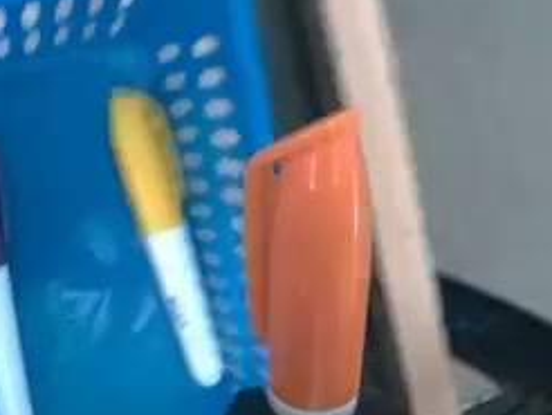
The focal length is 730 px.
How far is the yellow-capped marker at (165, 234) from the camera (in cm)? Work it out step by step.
Actual span: about 8.6 cm
Opposite edges: (129, 89), (203, 385)
Span in the image = sqrt((203 - 129)^2 + (385 - 89)^2) = 305 px
Depth = focal length * actual span / span in the image = 730 * 8.6 / 305 = 20.6 cm
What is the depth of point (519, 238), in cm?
124.8
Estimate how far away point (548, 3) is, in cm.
114.5
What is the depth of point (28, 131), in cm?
19.2
